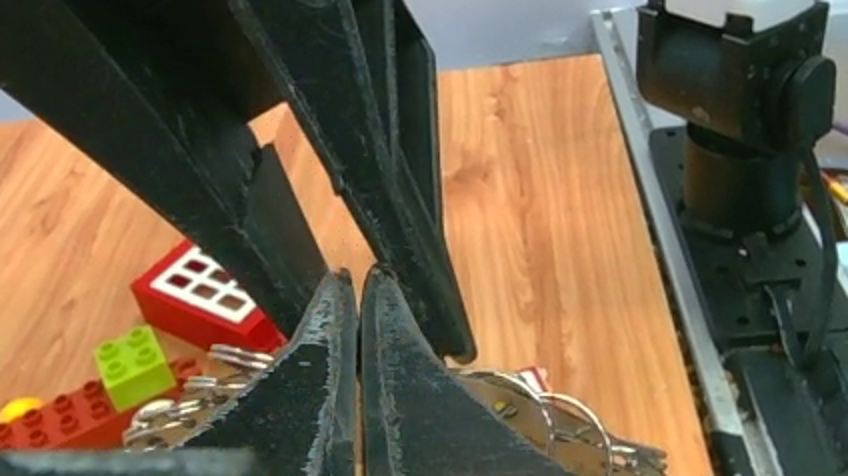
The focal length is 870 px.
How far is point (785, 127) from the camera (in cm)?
42.6
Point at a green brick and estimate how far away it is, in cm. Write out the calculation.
Position in the image: (135, 369)
Opposite edges: (102, 383), (163, 354)
Apparent size = √((163 − 102)² + (383 − 354)²) = 68 px
Real size ≈ 3.3 cm
Distance from the camera = focal length × real size / apparent size = 870 × 3.3 / 68 = 42.2 cm
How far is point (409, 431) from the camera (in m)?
0.084
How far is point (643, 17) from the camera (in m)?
0.445
